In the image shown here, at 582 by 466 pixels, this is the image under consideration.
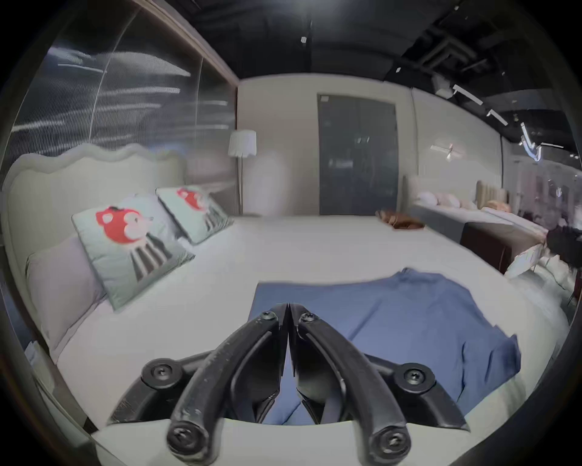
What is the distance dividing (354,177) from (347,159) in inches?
12.58

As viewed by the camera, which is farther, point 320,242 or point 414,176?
point 414,176

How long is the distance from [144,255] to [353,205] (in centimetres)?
293.3

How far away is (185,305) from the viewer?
0.392 metres

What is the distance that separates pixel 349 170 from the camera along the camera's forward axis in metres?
2.662

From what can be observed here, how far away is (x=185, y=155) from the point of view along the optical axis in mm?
1365

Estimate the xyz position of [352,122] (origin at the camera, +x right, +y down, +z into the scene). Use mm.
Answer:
(1018, -1852, 2390)

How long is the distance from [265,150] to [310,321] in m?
2.949

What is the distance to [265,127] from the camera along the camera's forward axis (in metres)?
2.516

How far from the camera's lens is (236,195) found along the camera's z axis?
2690 mm

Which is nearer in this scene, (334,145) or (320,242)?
(320,242)

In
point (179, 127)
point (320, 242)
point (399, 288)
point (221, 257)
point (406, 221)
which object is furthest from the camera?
point (179, 127)

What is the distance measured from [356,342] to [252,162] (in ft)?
9.534

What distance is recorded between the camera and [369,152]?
253.4 cm

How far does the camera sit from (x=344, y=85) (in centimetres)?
217.1

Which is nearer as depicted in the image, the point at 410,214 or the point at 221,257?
the point at 221,257

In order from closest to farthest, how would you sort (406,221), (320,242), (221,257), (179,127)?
1. (221,257)
2. (320,242)
3. (406,221)
4. (179,127)

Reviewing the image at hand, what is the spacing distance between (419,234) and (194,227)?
1308 millimetres

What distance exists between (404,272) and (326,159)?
255.1 centimetres

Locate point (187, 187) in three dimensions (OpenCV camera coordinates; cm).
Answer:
(-66.1, -28.4, 94.2)

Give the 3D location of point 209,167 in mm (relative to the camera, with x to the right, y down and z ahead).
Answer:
(-1004, -794, 1853)

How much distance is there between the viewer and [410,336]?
0.879 ft

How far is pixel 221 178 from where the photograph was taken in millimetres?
2187
